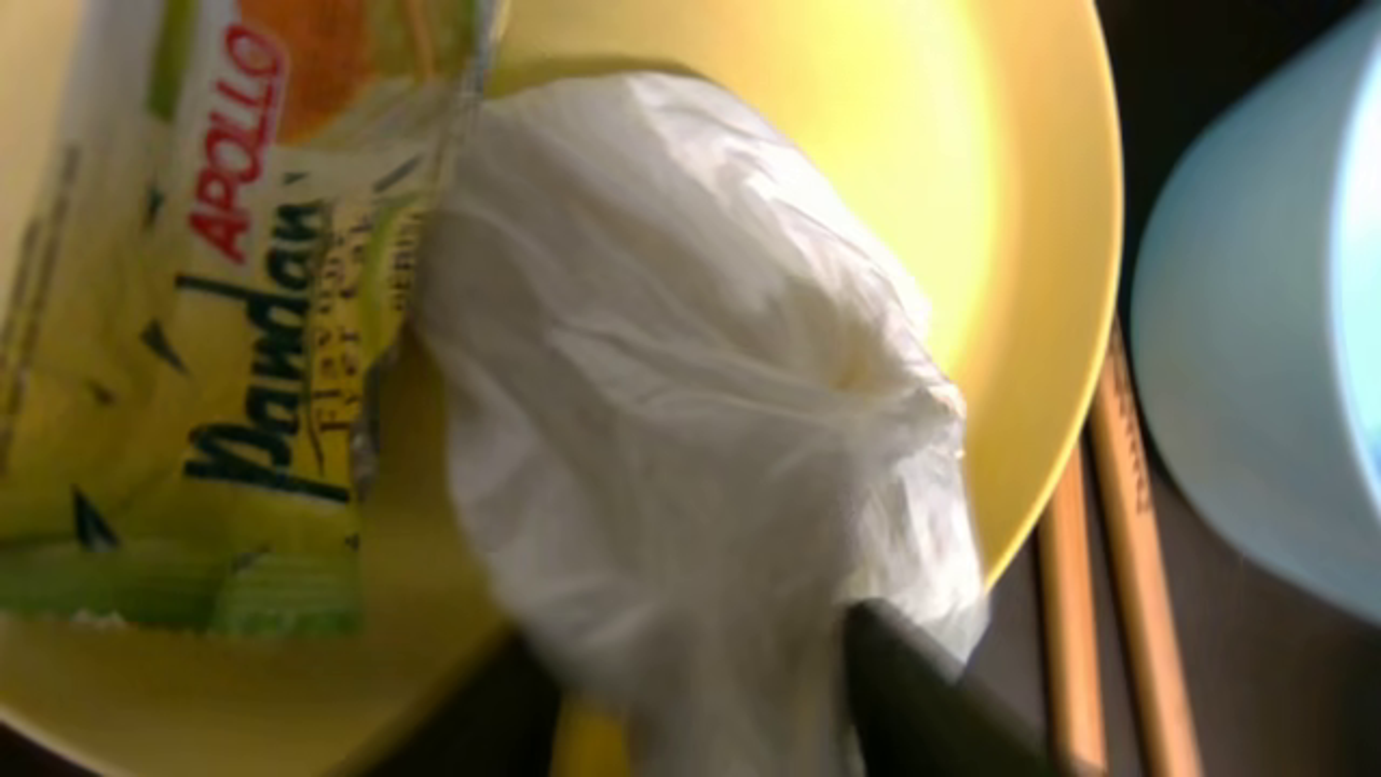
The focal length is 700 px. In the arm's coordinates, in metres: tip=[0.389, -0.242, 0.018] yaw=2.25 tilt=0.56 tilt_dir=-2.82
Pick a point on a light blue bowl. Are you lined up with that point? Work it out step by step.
Light blue bowl: pixel (1259, 266)
Spot straight below the gripper: (688, 637)
Gap right in the image ~ 0.084 m
Gap up in the image ~ 0.053 m
Image right, in the arm's axes = (cos(yaw), sin(yaw)) = (cos(2.25), sin(2.25)) = (-0.628, 0.778)
Image up, in the arm's axes = (-sin(yaw), cos(yaw)) = (-0.778, -0.628)
Move = gap right * image right + gap up * image up = 0.084 * (-0.628, 0.778) + 0.053 * (-0.778, -0.628) = (-0.094, 0.032) m
Target = tip + move = (0.389, -0.242) + (-0.094, 0.032) = (0.295, -0.210) m
Distance to move = sqrt((-0.094)**2 + 0.032**2) = 0.099 m
Lined up (within 0.02 m)? 0.099 >= 0.02, so no
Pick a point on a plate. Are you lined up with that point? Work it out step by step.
Plate: pixel (937, 96)
Spot straight below the gripper: (688, 637)
Gap right in the image ~ 0.046 m
Gap up in the image ~ 0.087 m
Image right, in the arm's axes = (cos(yaw), sin(yaw)) = (cos(2.25), sin(2.25)) = (-0.628, 0.778)
Image up, in the arm's axes = (-sin(yaw), cos(yaw)) = (-0.778, -0.628)
Move = gap right * image right + gap up * image up = 0.046 * (-0.628, 0.778) + 0.087 * (-0.778, -0.628) = (-0.097, -0.019) m
Target = tip + move = (0.389, -0.242) + (-0.097, -0.019) = (0.292, -0.261) m
Distance to move = sqrt((-0.097)**2 + (-0.019)**2) = 0.099 m
Lined up (within 0.02 m)? 0.099 >= 0.02, so no
